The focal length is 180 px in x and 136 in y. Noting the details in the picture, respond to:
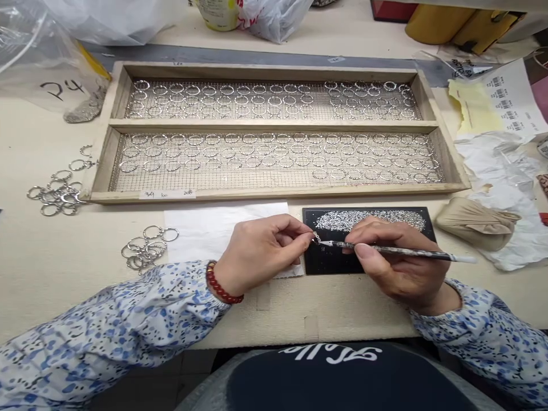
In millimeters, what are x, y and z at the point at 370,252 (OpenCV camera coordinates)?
(82, 53, 148)

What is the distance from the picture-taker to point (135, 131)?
266 mm

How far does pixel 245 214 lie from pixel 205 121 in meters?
0.174

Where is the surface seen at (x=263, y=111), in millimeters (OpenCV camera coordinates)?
(-15, -190, 276)

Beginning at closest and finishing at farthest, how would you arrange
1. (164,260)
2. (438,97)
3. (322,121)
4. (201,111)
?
(164,260) < (322,121) < (201,111) < (438,97)

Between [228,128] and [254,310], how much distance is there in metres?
0.312

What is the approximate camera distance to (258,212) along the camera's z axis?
0.774 ft

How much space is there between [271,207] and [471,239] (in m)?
0.262

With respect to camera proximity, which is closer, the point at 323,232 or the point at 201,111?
the point at 323,232

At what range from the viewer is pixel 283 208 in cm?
23.3

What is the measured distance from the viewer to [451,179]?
24.0cm

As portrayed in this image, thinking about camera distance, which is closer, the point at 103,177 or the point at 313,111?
the point at 103,177

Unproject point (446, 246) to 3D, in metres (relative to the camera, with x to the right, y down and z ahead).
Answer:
(0.230, 0.073, 0.225)

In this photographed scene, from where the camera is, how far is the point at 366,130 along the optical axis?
25.9 cm

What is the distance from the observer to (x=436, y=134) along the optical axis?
0.258 meters

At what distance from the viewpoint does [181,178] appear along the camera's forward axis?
9.69 inches

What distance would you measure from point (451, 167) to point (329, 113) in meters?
0.209

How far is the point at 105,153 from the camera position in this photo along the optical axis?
0.242 meters

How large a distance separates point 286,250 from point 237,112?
0.896ft

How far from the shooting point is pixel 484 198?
0.237m

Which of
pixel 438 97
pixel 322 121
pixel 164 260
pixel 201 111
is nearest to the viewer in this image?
pixel 164 260

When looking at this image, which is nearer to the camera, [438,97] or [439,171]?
[439,171]

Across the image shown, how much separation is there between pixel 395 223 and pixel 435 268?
0.053m
